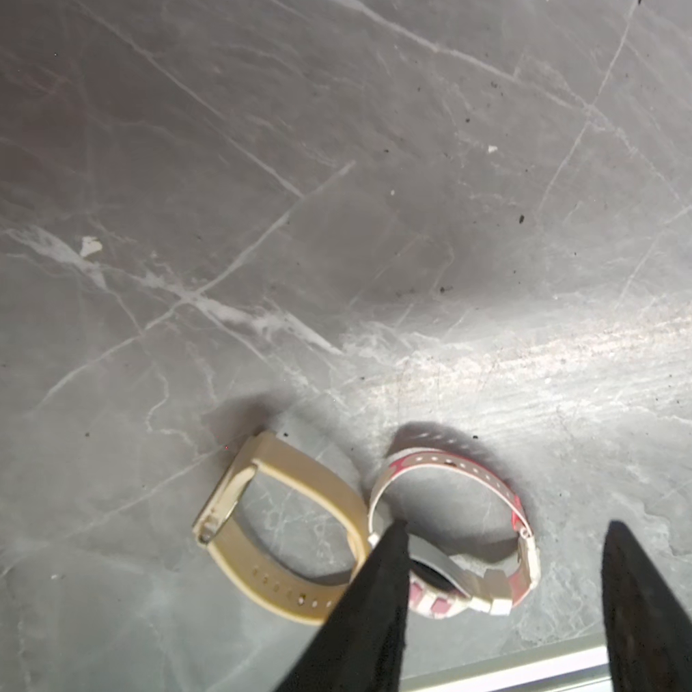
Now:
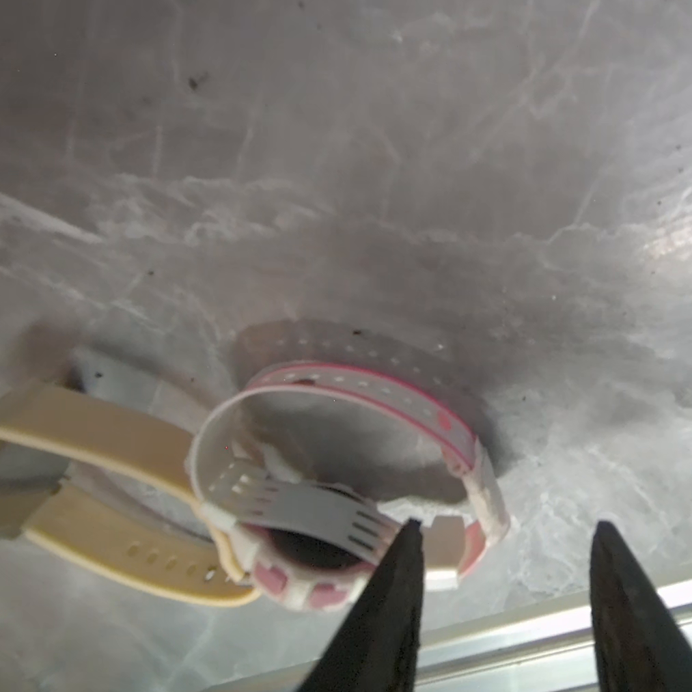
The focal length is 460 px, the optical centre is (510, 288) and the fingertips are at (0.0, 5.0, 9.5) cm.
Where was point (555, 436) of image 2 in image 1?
[571, 522]
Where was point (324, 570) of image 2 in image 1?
[439, 589]
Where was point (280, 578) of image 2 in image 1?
[418, 590]
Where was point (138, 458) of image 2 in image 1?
[332, 497]
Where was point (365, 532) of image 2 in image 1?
[453, 570]
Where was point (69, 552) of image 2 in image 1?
[224, 565]
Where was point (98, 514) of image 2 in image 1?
[239, 539]
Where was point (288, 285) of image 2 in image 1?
[445, 402]
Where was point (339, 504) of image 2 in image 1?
[435, 550]
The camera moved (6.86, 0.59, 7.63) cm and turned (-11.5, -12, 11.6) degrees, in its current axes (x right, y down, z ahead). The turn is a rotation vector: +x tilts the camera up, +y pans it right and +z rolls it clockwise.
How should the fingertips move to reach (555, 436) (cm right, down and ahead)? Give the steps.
Same point in image 1: (571, 522)
Lens distortion: small
With the camera's turn undone = (571, 522) rotated by (11.5, 12, -11.6) degrees = (701, 400)
Disparity in x = 701 - 555 = 146 px
Pixels from centre = 701 - 510 = 191 px
Depth = (focal length × move right - pixels from centre × move ahead) / disparity = (460 × 6.86 - 191 × 7.63) / 146 = (3155.6 - 1457.33) / 146 = 1698.27 / 146 = 11.6 cm
Right of the camera ≈ 1.1 cm
Down from the camera ≈ 3.5 cm
From the fingertips = (right, down, depth) - fingertips = (1.1, 3.5, 11.6) - (0.0, 5.0, 9.5) = (1.1, -1.5, 2.1) cm
Is that point where the fingertips would close? no
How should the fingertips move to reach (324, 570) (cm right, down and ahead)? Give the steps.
Same point in image 1: (439, 589)
Lens distortion: small
With the camera's turn undone = (439, 589) rotated by (11.5, 12, -11.6) degrees = (585, 470)
Disparity in x = 585 - 324 = 261 px
Pixels from centre = 585 - 510 = 75 px
Depth = (focal length × move right - pixels from centre × move ahead) / disparity = (460 × 6.86 - 75 × 7.63) / 261 = (3155.6 - 572.25) / 261 = 2583.35 / 261 = 9.9 cm
Right of the camera ≈ -4.0 cm
Down from the camera ≈ 5.7 cm
From the fingertips = (right, down, depth) - fingertips = (-4.0, 5.7, 9.9) - (0.0, 5.0, 9.5) = (-4.0, 0.7, 0.4) cm
Is that point where the fingertips would close? maybe
